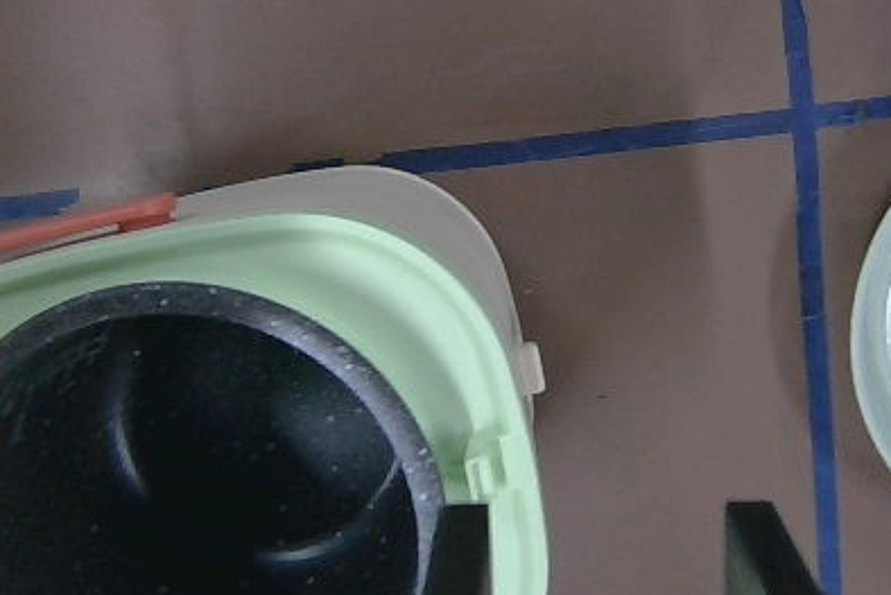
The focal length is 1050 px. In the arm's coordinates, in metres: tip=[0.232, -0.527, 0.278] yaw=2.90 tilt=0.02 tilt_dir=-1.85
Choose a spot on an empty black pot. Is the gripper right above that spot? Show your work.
Empty black pot: at (172, 489)
Where the gripper would land: (559, 265)
Error right in the picture ~ -0.143 m
Error up in the picture ~ -0.070 m
Picture right, in the arm's axes = (cos(yaw), sin(yaw)) = (cos(2.90), sin(2.90)) = (-0.971, 0.239)
Picture up, in the arm's axes = (-sin(yaw), cos(yaw)) = (-0.239, -0.971)
Move = error right * picture right + error up * picture up = -0.143 * (-0.971, 0.239) + (-0.070) * (-0.239, -0.971) = (0.156, 0.034) m
Target = tip + move = (0.232, -0.527) + (0.156, 0.034) = (0.388, -0.493) m
Distance to move = sqrt(0.156**2 + 0.034**2) = 0.160 m
Lined up (within 0.02 m)? 0.160 >= 0.02, so no
